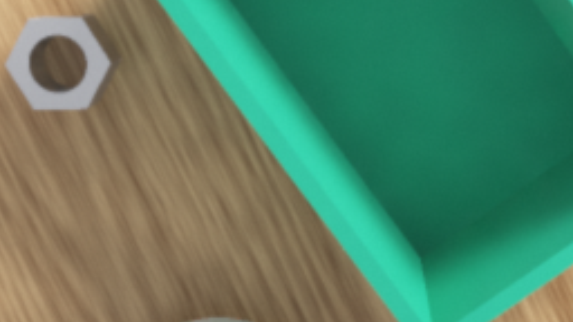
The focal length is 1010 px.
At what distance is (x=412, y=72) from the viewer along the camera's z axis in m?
0.363

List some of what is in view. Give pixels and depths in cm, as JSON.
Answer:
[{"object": "bin", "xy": [404, 32], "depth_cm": 36.0}, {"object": "nut", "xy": [39, 74], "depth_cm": 36.7}]

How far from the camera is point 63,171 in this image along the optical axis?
0.384 metres

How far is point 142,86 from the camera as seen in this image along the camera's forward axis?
0.375 meters

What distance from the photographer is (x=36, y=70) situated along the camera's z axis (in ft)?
1.203

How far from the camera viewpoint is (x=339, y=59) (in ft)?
1.194

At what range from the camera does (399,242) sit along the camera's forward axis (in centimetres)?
35.6

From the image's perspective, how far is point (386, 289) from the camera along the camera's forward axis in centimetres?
29.7
